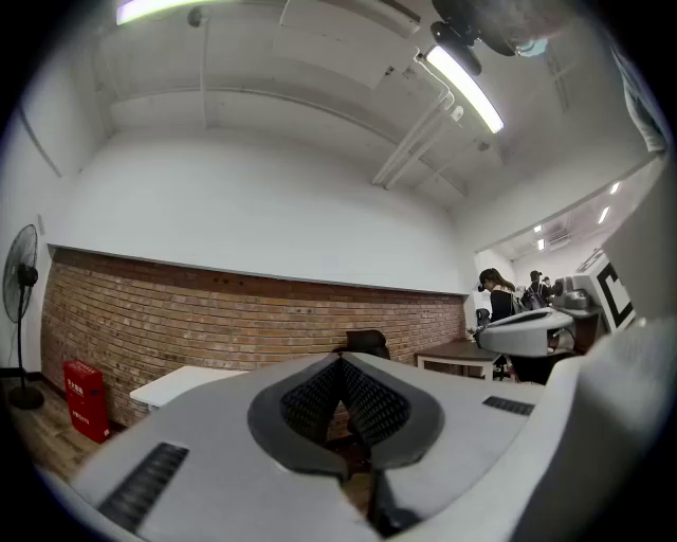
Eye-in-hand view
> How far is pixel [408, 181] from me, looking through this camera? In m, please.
2.251 metres
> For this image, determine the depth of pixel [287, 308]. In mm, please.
1173 millimetres
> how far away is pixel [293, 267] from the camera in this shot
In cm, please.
115.5 centimetres
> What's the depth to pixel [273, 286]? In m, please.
1.182 metres
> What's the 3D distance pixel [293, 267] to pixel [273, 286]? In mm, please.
229 millimetres
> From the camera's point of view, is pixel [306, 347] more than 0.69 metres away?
yes
